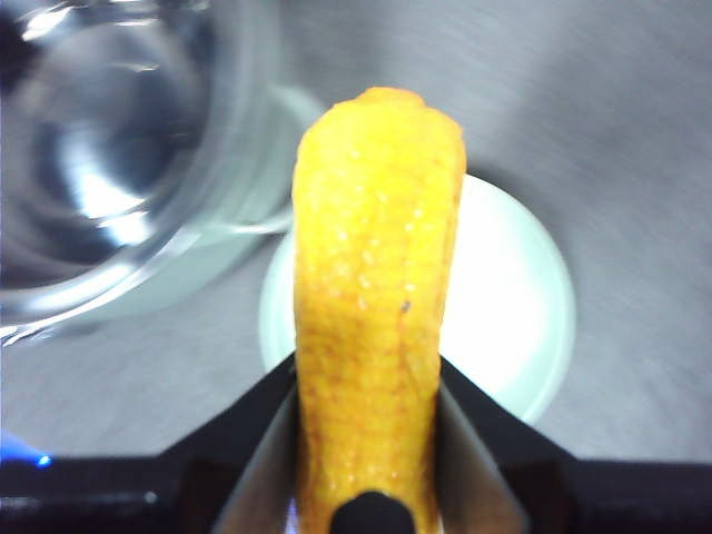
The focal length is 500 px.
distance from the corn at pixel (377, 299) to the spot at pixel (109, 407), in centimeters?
34.0 cm

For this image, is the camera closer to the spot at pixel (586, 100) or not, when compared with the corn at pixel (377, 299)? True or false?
false

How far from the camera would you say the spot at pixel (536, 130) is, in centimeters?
35.4 cm

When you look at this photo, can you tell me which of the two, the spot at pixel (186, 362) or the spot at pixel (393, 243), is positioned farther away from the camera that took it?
the spot at pixel (186, 362)

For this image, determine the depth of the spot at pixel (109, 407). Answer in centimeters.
36.1 cm

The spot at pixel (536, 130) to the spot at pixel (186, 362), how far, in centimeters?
29.8 cm

